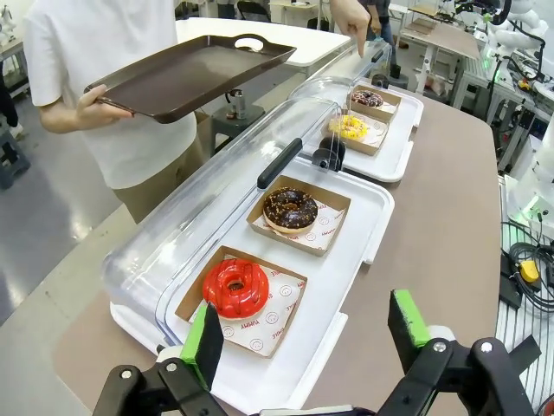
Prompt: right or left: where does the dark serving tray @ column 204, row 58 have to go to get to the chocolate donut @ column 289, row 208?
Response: right

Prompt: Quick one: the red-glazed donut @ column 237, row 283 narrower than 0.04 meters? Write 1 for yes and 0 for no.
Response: 0

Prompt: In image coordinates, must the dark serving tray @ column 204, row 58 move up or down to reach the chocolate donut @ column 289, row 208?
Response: down

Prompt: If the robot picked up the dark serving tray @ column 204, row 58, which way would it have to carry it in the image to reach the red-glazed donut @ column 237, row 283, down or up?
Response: down

